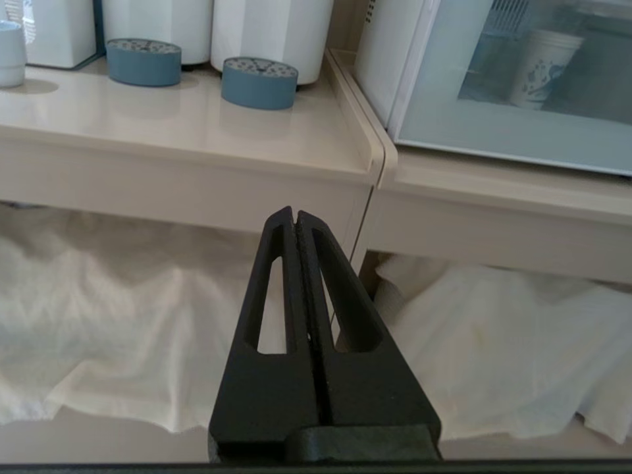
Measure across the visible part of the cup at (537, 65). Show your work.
Physical size ≈ 6.3 cm
Opposite edges: (521, 56), (558, 77)
Size in pixels = √((558 − 521)² + (77 − 56)²) = 43 px
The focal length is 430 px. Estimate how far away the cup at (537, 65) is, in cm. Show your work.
Distance from the camera = focal length × physical size ÷ size in pixels = 430 × 6.3 ÷ 43 = 63.0 cm
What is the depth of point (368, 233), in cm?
55.5
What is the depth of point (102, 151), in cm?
49.9
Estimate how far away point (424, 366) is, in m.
0.80
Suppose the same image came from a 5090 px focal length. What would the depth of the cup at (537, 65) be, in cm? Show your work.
Distance from the camera = focal length × physical size ÷ size in pixels = 5090 × 6.3 ÷ 43 = 745.7 cm
